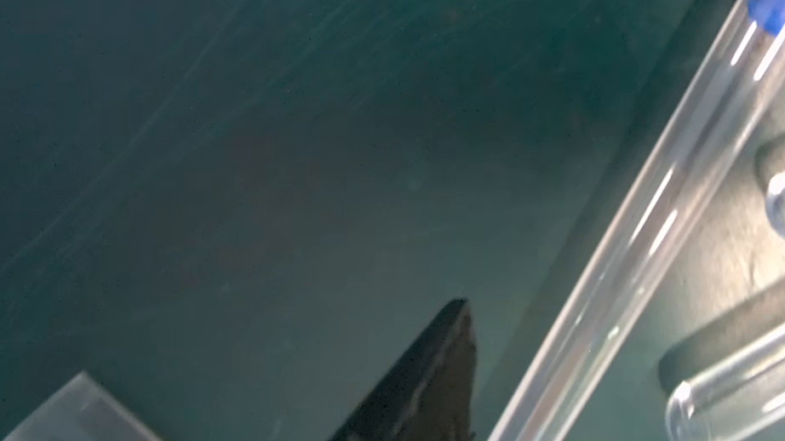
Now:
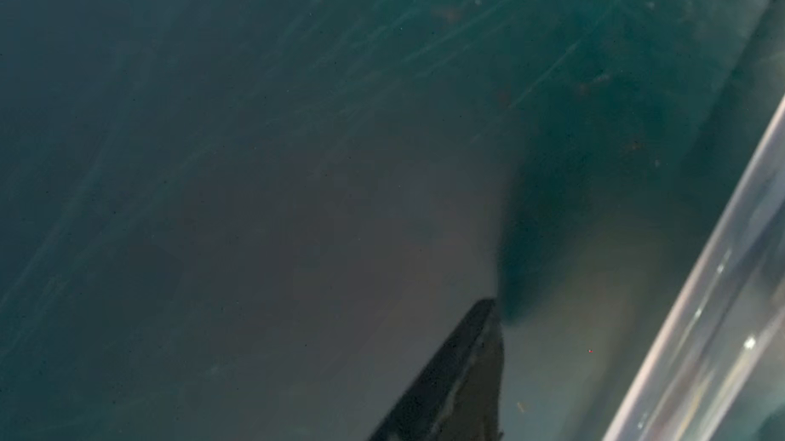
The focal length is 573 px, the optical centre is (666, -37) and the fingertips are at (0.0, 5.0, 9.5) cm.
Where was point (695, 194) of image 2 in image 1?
[618, 163]
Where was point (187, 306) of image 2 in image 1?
[212, 231]
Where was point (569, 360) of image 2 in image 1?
[512, 291]
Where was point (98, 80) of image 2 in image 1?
[176, 41]
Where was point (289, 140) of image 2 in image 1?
[317, 100]
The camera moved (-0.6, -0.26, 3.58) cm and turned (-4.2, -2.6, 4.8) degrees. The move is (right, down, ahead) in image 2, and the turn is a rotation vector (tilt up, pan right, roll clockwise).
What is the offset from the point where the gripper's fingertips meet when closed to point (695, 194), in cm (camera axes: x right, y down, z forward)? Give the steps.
Match in image 1: (618, 163)
Lens distortion: small
Corrected for the turn = (618, 163) rotated by (4.2, 2.6, -4.8) degrees = (660, 119)
Shift in y = 119 - 194 = -75 px
Pixels from centre = 119 - (-37) = 156 px
Depth = (focal length * move down - pixels from centre * move ahead) / shift = (573 * (-0.26) - 156 * 3.58) / (-75) = (-148.98 - 558.48) / (-75) = -707.46 / (-75) = 9.4 cm
Right of the camera ~ 0.5 cm
Down from the camera ~ 3.5 cm
From the fingertips = (right, down, depth) - fingertips = (0.5, 3.5, 9.4) - (0.0, 5.0, 9.5) = (0.5, -1.5, -0.1) cm
Is that point where the fingertips would close? maybe
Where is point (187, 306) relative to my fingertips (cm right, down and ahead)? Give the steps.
Match in image 1: (212, 231)
Lens distortion: small
Corrected for the turn = (212, 231) rotated by (4.2, 2.6, -4.8) degrees = (287, 207)
Shift in x = 287 - 187 = 100 px
Pixels from centre = 287 - 666 = -379 px
Depth = (focal length * move right - pixels from centre * move ahead) / shift = (573 * (-0.6) - (-379) * 3.58) / 100 = (-343.8 - (-1356.82)) / 100 = 1013.02 / 100 = 10.1 cm
Right of the camera ~ -8.5 cm
Down from the camera ~ 5.6 cm
From the fingertips = (right, down, depth) - fingertips = (-8.5, 5.6, 10.1) - (0.0, 5.0, 9.5) = (-8.5, 0.6, 0.6) cm
Is that point where the fingertips would close? no
